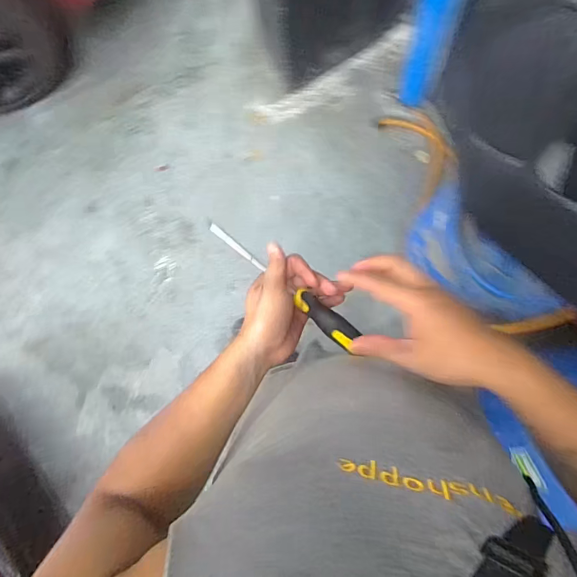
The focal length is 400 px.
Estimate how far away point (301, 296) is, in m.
0.47
